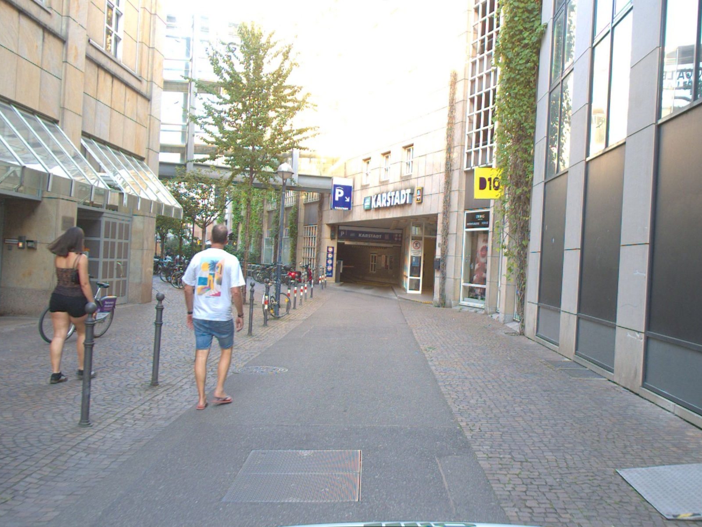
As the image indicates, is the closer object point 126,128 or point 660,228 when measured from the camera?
point 660,228

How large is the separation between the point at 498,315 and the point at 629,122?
12.2 metres

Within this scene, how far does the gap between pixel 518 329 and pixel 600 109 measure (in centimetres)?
713

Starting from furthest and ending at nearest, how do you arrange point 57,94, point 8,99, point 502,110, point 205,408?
1. point 502,110
2. point 57,94
3. point 8,99
4. point 205,408

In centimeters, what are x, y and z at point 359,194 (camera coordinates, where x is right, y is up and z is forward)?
(39, 319, 3450)

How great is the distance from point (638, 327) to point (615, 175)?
2322 mm

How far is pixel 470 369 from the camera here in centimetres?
1021

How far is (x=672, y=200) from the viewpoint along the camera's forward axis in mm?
7823

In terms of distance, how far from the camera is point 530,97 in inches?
619

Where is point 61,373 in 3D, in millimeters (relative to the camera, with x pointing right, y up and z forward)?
(-3293, -1191, 8228)

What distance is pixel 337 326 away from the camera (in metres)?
17.1

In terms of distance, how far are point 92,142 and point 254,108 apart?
750 cm

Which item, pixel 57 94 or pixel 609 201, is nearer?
pixel 609 201

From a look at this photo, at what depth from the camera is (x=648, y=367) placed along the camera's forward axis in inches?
329

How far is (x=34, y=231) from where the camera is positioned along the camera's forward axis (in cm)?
1481

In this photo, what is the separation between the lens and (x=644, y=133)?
8706 mm

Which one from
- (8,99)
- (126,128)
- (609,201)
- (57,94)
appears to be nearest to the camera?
(609,201)

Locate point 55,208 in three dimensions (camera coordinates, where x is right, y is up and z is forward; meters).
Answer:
(-6.06, 1.07, 14.86)

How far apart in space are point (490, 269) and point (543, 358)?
34.6 ft

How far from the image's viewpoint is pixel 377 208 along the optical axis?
32.0 m

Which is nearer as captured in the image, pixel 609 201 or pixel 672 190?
pixel 672 190

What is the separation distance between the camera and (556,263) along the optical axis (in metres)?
13.3

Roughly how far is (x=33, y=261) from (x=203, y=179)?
17.0 metres
